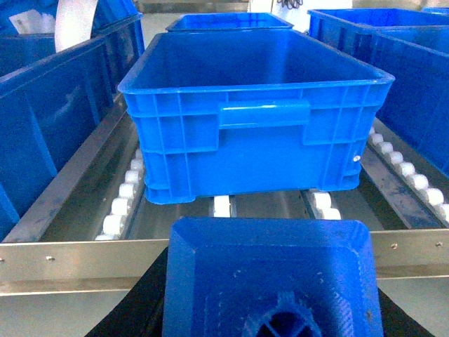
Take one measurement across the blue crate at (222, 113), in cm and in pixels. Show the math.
True size ≈ 29.1 cm
Edges: (134, 121), (383, 101)
Size in the image = √((383 − 134)² + (121 − 101)²) = 250 px
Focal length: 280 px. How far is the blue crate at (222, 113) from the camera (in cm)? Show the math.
Depth = focal length × true size / size in the image = 280 × 29.1 / 250 = 32.6 cm
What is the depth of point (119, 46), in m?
0.770
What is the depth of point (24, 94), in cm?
36.0
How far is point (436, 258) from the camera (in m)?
0.356
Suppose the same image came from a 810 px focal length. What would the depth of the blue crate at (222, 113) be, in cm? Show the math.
Depth = focal length × true size / size in the image = 810 × 29.1 / 250 = 94.3 cm
